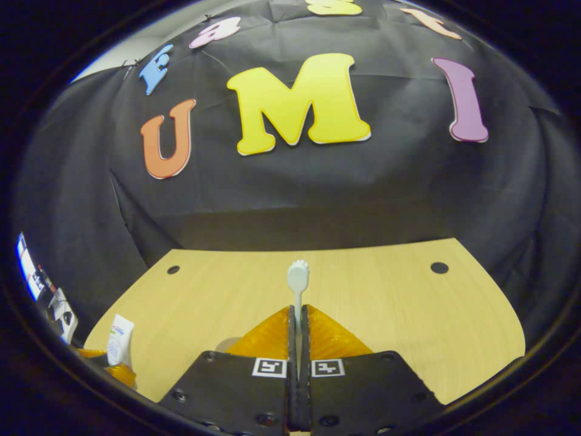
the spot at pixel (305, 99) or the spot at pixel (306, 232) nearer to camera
spot at pixel (305, 99)
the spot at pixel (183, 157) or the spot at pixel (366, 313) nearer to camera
spot at pixel (366, 313)
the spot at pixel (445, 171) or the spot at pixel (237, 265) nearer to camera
spot at pixel (445, 171)
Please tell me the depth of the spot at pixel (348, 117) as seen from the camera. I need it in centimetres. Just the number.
39
